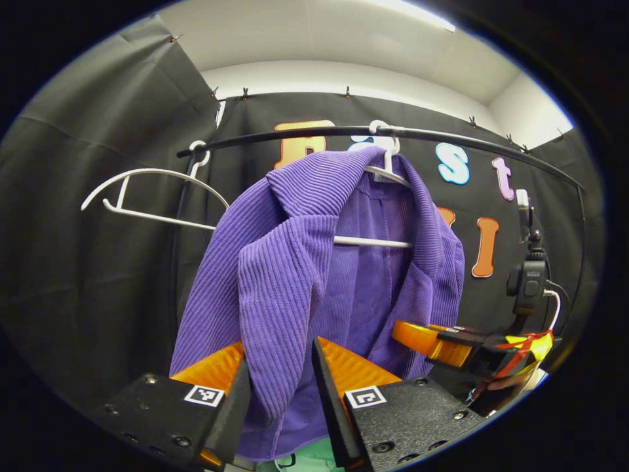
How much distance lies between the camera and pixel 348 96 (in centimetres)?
83.7

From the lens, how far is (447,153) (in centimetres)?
77.6

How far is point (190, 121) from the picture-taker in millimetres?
611

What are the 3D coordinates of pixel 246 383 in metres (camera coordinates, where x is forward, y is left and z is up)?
(0.074, 0.030, -0.081)

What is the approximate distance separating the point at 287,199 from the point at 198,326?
0.120m

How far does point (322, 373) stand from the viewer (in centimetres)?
8.5

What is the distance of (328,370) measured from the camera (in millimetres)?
87

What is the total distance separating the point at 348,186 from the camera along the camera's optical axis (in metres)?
0.167

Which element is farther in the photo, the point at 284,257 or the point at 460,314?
the point at 460,314

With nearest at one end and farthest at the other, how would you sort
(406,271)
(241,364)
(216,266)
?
(241,364)
(216,266)
(406,271)

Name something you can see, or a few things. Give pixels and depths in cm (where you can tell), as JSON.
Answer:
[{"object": "rail", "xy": [382, 133], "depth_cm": 25.3}, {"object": "empty hanger", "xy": [147, 196]}, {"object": "purple jacket", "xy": [291, 275], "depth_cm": 11.7}]

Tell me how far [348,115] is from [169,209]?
2.861 feet

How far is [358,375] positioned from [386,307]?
0.201 metres

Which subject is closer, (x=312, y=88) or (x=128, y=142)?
(x=128, y=142)

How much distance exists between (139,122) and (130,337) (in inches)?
27.73

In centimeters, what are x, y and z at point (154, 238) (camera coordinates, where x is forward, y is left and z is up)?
(50.3, 48.1, -0.7)

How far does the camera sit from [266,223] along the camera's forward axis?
5.89 inches

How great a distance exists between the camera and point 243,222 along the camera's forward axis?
0.143 m
